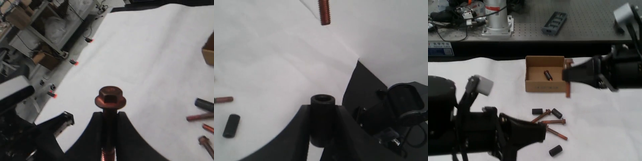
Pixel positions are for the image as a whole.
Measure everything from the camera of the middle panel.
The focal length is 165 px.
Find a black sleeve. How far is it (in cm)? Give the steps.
Pixel: (322, 120)
Opposite edges: (322, 94), (322, 147)
Size in pixels = 147 - 94 = 53 px
True size: about 3.4 cm
Distance = focal length * true size / size in pixels = 165 * 3.4 / 53 = 10.6 cm
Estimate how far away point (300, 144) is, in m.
0.072
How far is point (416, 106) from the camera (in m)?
0.358
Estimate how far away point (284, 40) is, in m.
0.502
